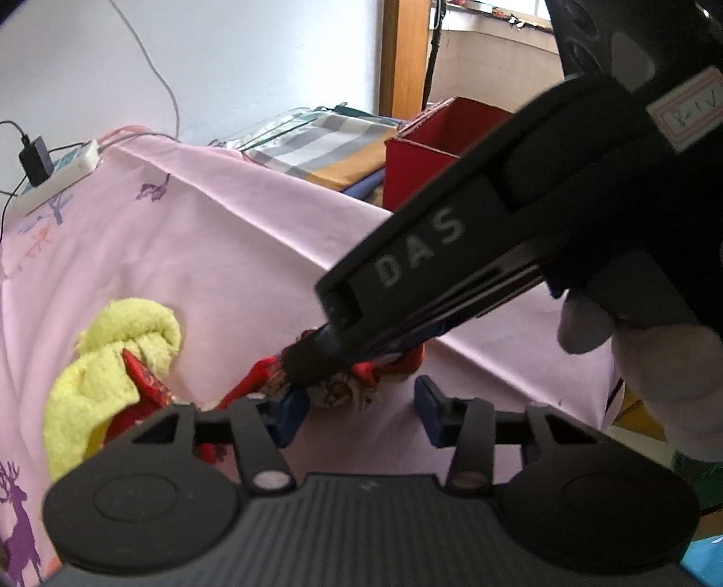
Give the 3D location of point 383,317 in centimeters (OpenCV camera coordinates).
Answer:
(0.2, 0.4, 6.9)

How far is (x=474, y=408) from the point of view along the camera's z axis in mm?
96

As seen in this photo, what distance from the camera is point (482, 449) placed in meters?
0.071

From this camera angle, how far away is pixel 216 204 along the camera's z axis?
256 millimetres

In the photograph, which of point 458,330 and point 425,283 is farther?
point 458,330

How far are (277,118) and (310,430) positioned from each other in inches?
31.10

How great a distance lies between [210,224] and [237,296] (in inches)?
3.43

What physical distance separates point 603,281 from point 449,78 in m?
2.455

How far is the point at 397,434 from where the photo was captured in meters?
0.145

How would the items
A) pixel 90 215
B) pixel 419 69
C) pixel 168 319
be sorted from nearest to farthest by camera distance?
1. pixel 168 319
2. pixel 90 215
3. pixel 419 69

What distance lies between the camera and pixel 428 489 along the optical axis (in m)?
0.057

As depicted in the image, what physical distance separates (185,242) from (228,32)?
2.104 feet

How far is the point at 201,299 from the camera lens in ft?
0.635

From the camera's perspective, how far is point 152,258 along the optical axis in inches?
8.46

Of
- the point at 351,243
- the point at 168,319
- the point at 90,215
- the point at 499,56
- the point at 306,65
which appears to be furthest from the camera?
the point at 499,56

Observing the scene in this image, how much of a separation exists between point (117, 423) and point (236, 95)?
777mm

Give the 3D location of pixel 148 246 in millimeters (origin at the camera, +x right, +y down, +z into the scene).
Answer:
(-179, -43, 224)

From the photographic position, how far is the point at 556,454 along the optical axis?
0.205ft

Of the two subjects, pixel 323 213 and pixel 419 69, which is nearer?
pixel 323 213

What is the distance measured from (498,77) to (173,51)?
2057 millimetres

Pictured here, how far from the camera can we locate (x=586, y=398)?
0.515 ft

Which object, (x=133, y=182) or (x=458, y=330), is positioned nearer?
(x=458, y=330)

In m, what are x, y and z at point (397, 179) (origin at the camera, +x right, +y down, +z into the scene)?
(0.029, -0.136, 0.365)
